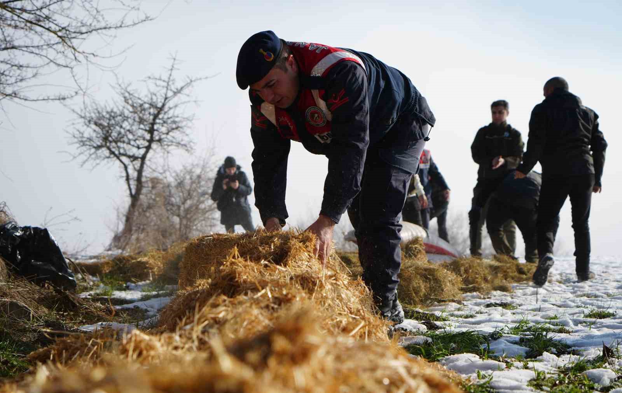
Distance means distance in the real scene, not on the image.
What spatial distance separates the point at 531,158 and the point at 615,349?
3.90 meters

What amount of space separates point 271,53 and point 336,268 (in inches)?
62.6

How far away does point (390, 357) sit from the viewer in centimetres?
154

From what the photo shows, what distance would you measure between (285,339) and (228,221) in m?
10.8

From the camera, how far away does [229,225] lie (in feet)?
38.8

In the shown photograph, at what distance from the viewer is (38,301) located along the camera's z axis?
14.6 ft

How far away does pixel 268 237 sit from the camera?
10.6 ft

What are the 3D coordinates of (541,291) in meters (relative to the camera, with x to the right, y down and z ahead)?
(2.74, 1.13, 6.00)

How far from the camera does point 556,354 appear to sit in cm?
317

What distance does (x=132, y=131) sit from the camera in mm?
14422

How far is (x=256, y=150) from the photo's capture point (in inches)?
159

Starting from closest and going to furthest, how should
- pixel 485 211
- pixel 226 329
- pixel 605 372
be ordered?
pixel 226 329, pixel 605 372, pixel 485 211

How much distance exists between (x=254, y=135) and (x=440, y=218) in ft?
24.3

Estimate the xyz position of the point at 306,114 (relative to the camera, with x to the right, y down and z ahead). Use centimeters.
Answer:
(-3, -58, 357)

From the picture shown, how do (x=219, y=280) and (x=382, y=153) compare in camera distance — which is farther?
(x=382, y=153)

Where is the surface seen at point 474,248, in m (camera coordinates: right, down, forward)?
(2.87, 0.92, 8.87)

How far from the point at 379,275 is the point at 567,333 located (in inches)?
56.1

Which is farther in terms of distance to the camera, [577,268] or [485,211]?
[485,211]

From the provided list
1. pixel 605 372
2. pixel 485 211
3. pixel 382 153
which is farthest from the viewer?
pixel 485 211

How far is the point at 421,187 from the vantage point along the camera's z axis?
352 inches

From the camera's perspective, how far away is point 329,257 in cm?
364

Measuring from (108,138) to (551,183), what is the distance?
467 inches

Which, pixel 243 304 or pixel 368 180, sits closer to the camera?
pixel 243 304
